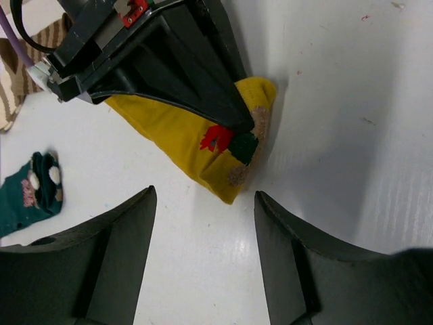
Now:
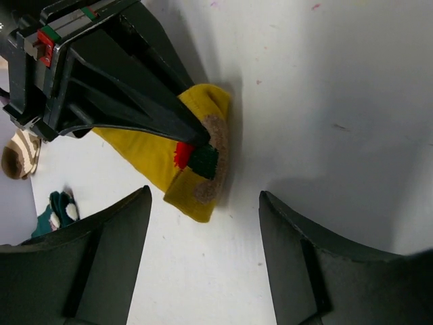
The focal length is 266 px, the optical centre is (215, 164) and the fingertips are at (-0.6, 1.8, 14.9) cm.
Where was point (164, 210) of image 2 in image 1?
[171, 179]
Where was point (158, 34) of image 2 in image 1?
[225, 22]
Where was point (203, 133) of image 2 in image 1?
[249, 121]
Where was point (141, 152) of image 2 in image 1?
[168, 130]
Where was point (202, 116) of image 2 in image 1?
[253, 106]
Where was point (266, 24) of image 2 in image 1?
[316, 24]
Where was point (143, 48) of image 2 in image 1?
[212, 32]
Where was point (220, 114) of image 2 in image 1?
[268, 107]
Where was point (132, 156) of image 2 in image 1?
[156, 133]
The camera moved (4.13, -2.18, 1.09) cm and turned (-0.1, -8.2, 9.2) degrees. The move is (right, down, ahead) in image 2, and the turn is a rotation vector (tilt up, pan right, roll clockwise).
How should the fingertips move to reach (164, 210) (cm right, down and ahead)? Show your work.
Same point in image 1: (171, 179)
Lens distortion: small
With the camera's turn undone = (171, 179) rotated by (0.1, 8.2, -9.2) degrees = (212, 182)
Shift in x = 212 − 164 = 48 px
Pixels from centre = 212 − 215 = -3 px
Depth = (focal length × move right − pixels from centre × move ahead) / shift = (266 × 4.13 − (-3) × 1.09) / 48 = (1098.58 − (-3.27)) / 48 = 1101.85 / 48 = 23.0 cm
Right of the camera = (x − centre x) × depth / focal length = (164 − 215) × 23.0 / 266 = -4.4 cm
Down from the camera = (y − centre y) × depth / focal length = (210 − 164) × 23.0 / 266 = 4.0 cm
From the fingertips = (right, down, depth) − fingertips = (-4.4, 4.0, 23.0) − (-0.6, 1.8, 14.9) = (-3.8, 2.2, 8.1) cm
Between the fingers? no
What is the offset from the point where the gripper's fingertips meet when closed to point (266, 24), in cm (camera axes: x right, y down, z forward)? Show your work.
Same point in image 1: (316, 24)
Lens distortion: small
With the camera's turn undone = (316, 24) rotated by (0.1, 8.2, -9.2) degrees = (336, -4)
Shift in x = 336 − 266 = 70 px
Pixels from centre = 336 − 215 = 121 px
Depth = (focal length × move right − pixels from centre × move ahead) / shift = (266 × 4.13 − 121 × 1.09) / 70 = (1098.58 − 131.89) / 70 = 966.69 / 70 = 13.8 cm
Right of the camera = (x − centre x) × depth / focal length = (266 − 215) × 13.8 / 266 = 2.6 cm
Down from the camera = (y − centre y) × depth / focal length = (24 − 164) × 13.8 / 266 = -7.3 cm
From the fingertips = (right, down, depth) − fingertips = (2.6, -7.3, 13.8) − (-0.6, 1.8, 14.9) = (3.2, -9.1, -1.1) cm
Between the fingers? no
